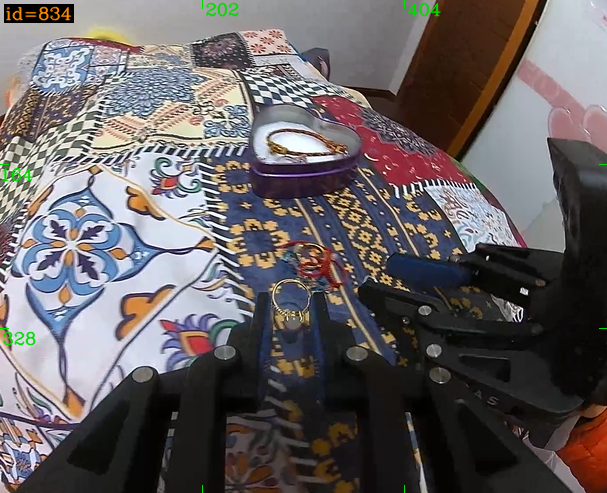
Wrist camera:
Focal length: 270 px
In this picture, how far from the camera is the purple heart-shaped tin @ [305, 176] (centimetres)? 20.0 cm
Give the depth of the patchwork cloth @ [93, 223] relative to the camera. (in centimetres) 13.5 cm
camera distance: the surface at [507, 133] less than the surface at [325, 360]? no
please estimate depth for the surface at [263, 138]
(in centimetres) 21.7 cm
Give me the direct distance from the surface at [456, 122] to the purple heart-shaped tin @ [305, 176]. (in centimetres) 185.5 cm
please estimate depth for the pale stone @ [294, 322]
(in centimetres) 15.4 cm
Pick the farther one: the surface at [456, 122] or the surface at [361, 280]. the surface at [456, 122]
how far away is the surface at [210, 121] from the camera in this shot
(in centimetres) 24.5 cm
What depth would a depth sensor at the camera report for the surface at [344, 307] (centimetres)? 16.5 cm
